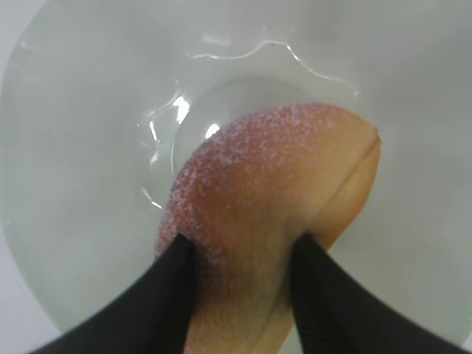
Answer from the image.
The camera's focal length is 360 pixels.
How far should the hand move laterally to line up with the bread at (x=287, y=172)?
Approximately 13 mm to the right.
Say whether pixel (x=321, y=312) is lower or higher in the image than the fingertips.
In the image, pixel (x=321, y=312) appears lower than the fingertips.
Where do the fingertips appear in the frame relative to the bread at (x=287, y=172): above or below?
The fingertips appear below the bread at (x=287, y=172) in the frame.
